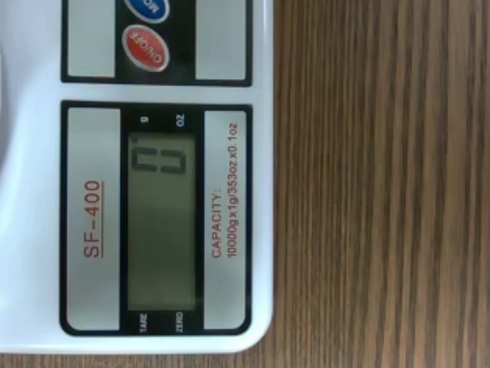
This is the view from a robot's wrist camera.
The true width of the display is 20 mm.
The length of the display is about 51 mm.
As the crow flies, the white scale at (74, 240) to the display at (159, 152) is 36 mm.
